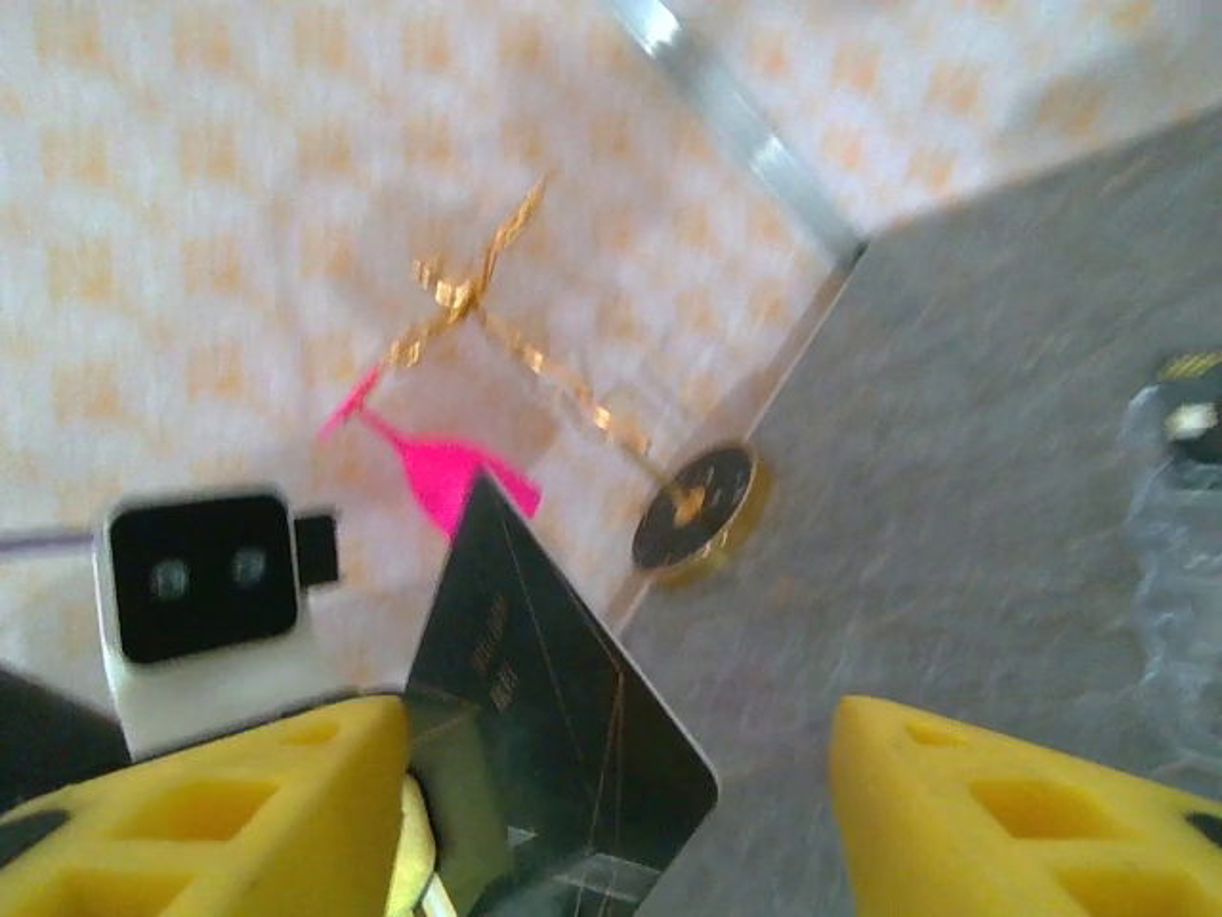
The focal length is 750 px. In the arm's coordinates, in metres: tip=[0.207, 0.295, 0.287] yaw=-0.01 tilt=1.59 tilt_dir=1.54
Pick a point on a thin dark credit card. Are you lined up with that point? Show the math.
Thin dark credit card: pixel (543, 707)
Spot straight below the gripper: (621, 733)
Offset right in the picture ~ -0.007 m
Offset up in the picture ~ 0.004 m
Picture right, in the arm's axes = (cos(yaw), sin(yaw)) = (cos(-0.01), sin(-0.01)) = (1.000, -0.010)
Picture up, in the arm's axes = (-sin(yaw), cos(yaw)) = (0.010, 1.000)
Move = offset right * picture right + offset up * picture up = -0.007 * (1.000, -0.010) + 0.004 * (0.010, 1.000) = (-0.007, 0.004) m
Target = tip + move = (0.207, 0.295) + (-0.007, 0.004) = (0.200, 0.299) m
Length of the move = sqrt((-0.007)**2 + 0.004**2) = 0.008 m
Lined up (within 0.02 m)? 0.008 < 0.02, so yes
